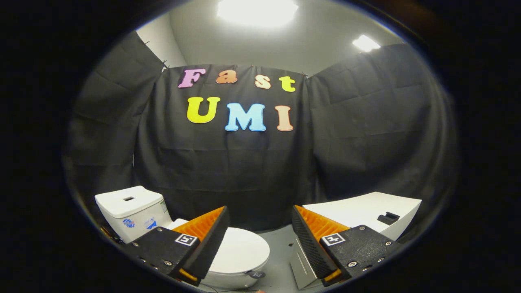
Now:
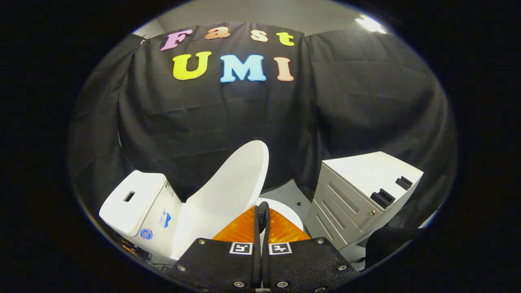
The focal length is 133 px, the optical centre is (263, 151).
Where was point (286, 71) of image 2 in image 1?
[286, 121]
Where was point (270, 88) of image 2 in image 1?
[269, 138]
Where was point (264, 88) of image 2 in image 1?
[264, 138]
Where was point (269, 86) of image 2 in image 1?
[268, 136]
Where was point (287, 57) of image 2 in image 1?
[288, 105]
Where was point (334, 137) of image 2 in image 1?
[331, 184]
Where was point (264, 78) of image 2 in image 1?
[264, 128]
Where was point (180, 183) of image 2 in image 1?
[177, 210]
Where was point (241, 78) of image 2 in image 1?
[244, 128]
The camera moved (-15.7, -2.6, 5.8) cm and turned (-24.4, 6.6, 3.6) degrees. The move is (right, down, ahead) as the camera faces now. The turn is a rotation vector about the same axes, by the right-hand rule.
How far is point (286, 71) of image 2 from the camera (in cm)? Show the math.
Same point in image 1: (286, 121)
Lens distortion: too large to triangulate
Depth ≈ 102.8 cm
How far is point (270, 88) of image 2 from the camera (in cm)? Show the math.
Same point in image 1: (269, 138)
Lens distortion: too large to triangulate
Depth ≈ 102.3 cm
